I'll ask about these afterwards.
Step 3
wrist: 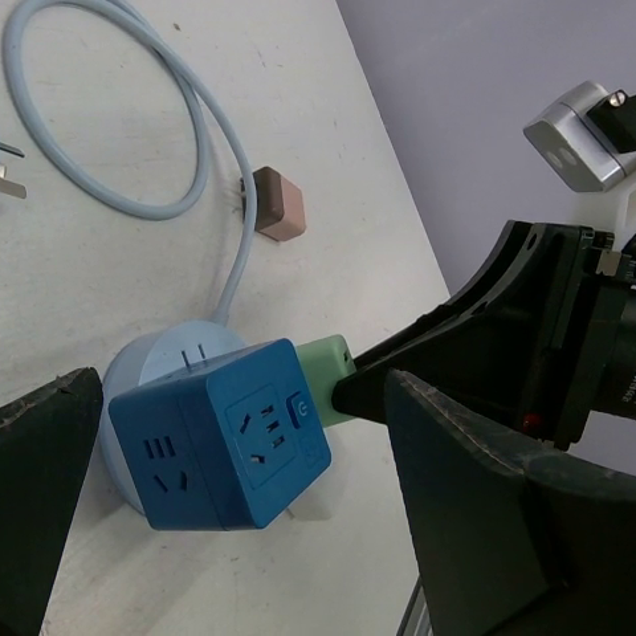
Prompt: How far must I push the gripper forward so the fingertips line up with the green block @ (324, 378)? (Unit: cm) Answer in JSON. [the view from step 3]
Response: {"answer_cm": 5.7}

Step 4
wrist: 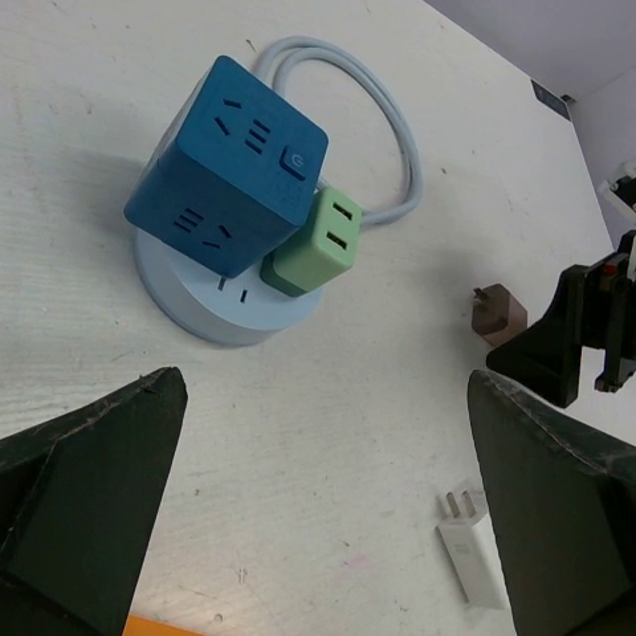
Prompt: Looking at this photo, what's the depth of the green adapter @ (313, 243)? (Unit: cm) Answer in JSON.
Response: {"answer_cm": 23.5}

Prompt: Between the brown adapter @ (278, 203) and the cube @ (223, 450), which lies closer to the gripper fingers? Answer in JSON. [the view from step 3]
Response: {"answer": "cube"}

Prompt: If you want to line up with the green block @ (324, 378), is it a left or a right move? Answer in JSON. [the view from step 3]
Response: {"answer": "right"}

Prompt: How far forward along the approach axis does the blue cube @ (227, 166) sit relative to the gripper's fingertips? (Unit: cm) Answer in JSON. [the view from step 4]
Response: {"answer_cm": 8.8}

